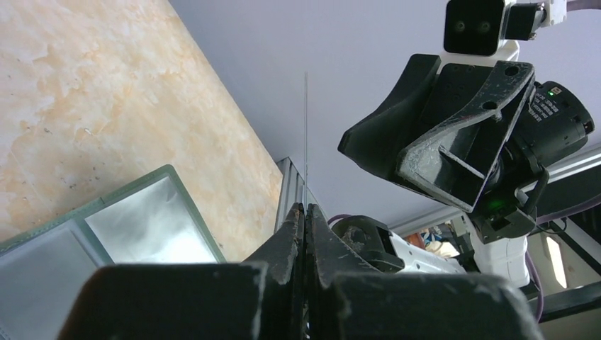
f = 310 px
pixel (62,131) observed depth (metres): 0.212
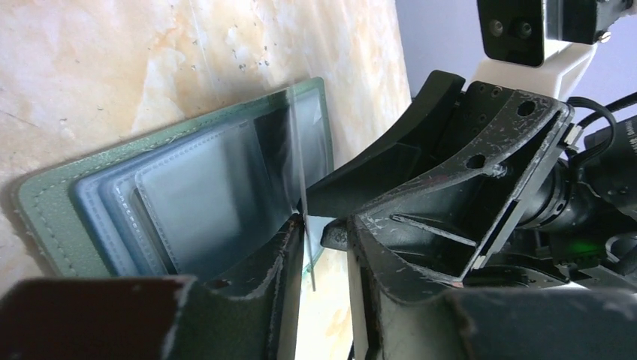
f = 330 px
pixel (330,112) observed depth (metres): 0.233
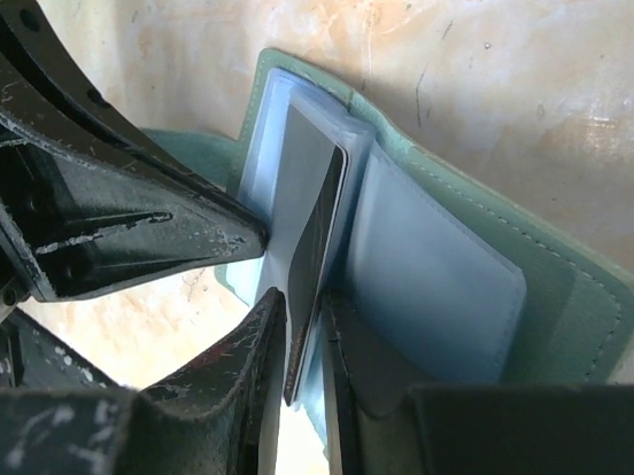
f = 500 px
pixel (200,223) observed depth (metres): 0.178
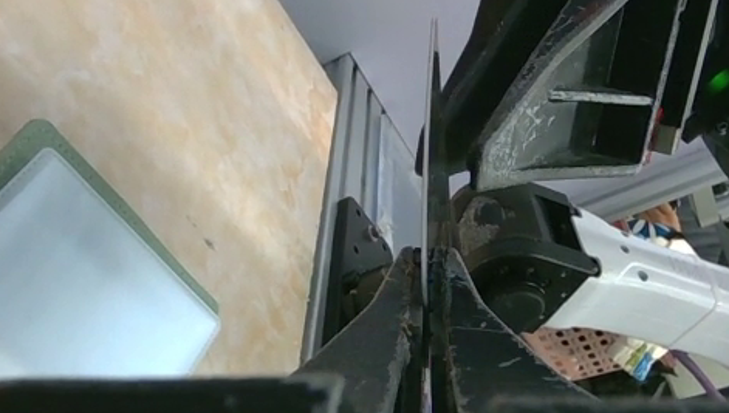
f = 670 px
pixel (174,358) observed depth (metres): 0.243
